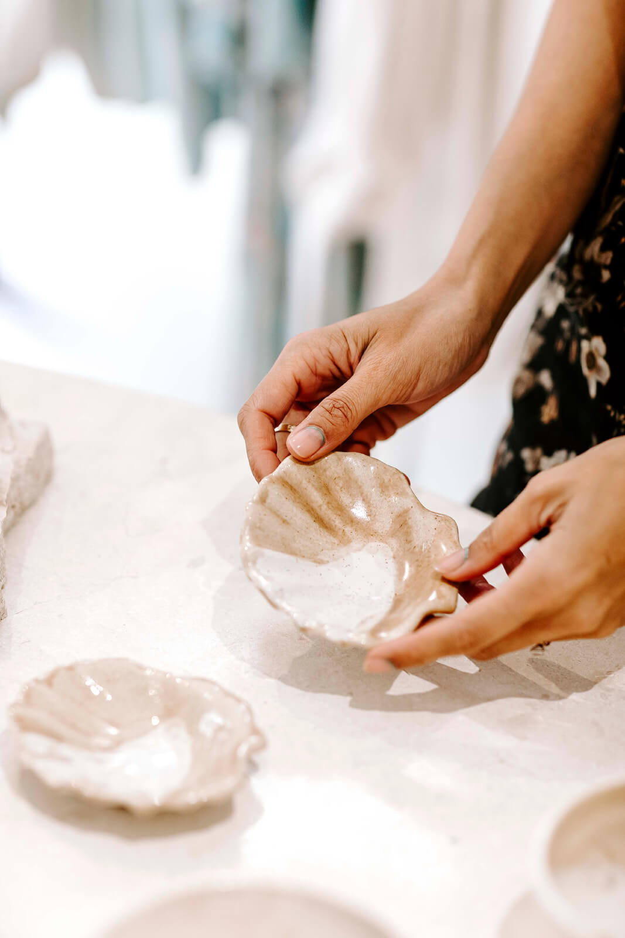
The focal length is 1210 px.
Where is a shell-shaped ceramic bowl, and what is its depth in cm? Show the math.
Pixel: (133, 736)
Endpoints: (11, 719), (259, 748)
Size in pixels = sqrt((259 - 11)**2 + (748 - 719)**2) = 250 px
Physical size ~ 10.2 cm
Distance from the camera = focal length * physical size / size in pixels = 1210 * 10.2 / 250 = 49.4 cm
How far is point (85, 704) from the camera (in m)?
0.51
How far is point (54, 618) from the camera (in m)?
0.59
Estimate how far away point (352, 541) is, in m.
0.62
